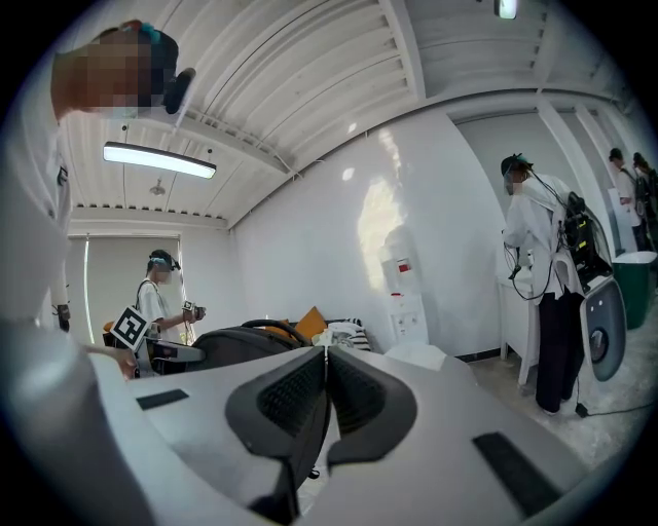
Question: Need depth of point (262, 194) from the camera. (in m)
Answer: 2.2

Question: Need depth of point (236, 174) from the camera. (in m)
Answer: 1.8

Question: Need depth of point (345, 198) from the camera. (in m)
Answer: 1.7

